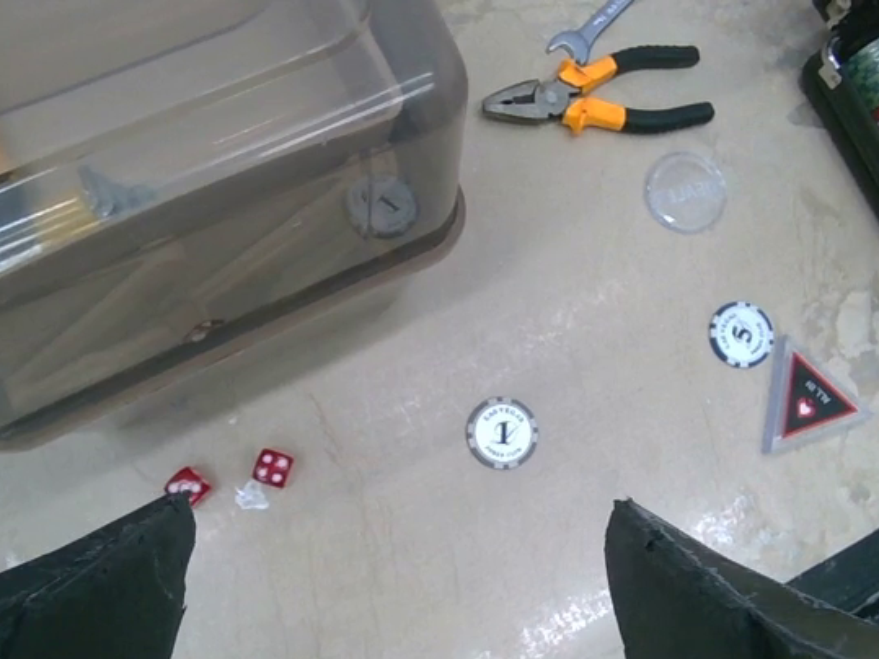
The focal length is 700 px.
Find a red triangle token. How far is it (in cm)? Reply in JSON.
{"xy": [814, 408], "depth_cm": 41.0}
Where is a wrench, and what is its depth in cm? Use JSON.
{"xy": [578, 39], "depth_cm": 42.7}
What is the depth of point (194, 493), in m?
0.355
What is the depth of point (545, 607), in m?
0.386
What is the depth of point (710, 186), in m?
0.428
